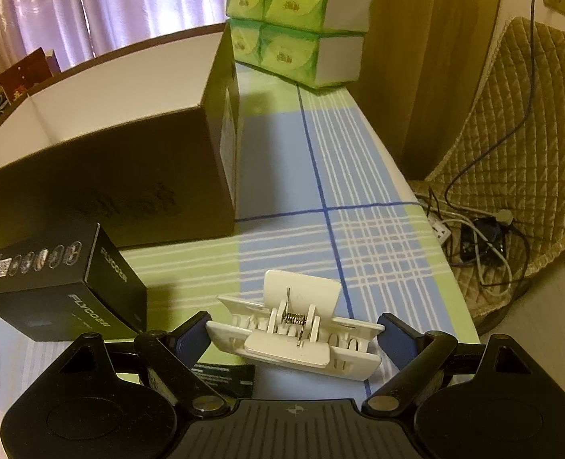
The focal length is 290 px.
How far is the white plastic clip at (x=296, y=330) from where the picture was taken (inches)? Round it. 5 in
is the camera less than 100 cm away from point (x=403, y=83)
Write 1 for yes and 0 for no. 1
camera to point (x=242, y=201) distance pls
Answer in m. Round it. 0.27 m
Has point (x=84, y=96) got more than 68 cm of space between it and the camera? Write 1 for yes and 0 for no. 0
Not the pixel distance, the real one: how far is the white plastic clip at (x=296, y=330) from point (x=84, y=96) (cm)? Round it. 44 cm
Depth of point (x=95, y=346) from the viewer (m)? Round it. 0.07 m
